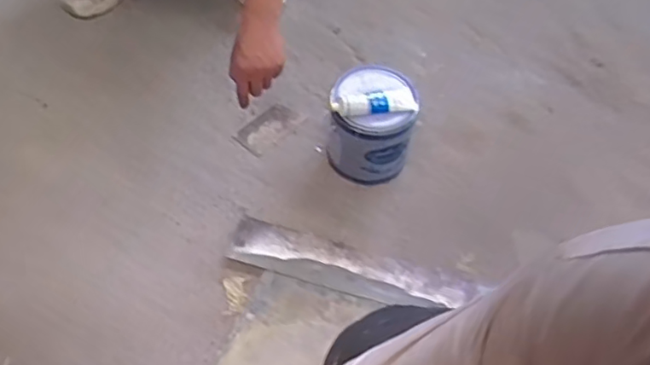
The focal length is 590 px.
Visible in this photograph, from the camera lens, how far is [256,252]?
1.038m

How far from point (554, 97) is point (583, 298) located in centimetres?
115.5

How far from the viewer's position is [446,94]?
130.2 cm

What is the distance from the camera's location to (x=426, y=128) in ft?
4.103

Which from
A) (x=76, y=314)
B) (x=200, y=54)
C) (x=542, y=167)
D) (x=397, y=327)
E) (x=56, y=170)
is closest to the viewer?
(x=397, y=327)

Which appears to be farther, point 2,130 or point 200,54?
point 200,54

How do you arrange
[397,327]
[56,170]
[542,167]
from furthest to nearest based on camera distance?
[542,167]
[56,170]
[397,327]

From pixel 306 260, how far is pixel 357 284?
99 mm

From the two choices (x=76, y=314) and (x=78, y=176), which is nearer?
(x=76, y=314)

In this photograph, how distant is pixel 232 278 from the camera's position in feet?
3.327

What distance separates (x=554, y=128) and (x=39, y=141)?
1054 mm

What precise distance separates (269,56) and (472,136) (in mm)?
501

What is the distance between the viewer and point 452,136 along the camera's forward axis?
1.245m

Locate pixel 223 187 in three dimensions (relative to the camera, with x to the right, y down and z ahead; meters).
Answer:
(-0.192, 0.009, 1.126)

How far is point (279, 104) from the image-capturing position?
1280 mm

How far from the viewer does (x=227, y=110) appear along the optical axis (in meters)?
1.225

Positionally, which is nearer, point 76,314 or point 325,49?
point 76,314

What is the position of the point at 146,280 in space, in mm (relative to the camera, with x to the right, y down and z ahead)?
(-303, 167, 1005)

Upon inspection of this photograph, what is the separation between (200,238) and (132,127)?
308 millimetres

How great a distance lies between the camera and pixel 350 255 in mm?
1054

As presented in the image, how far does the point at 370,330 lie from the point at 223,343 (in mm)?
264

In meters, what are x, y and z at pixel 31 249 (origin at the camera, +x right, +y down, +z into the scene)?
(-0.505, 0.115, 1.018)

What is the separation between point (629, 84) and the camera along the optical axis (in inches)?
52.09
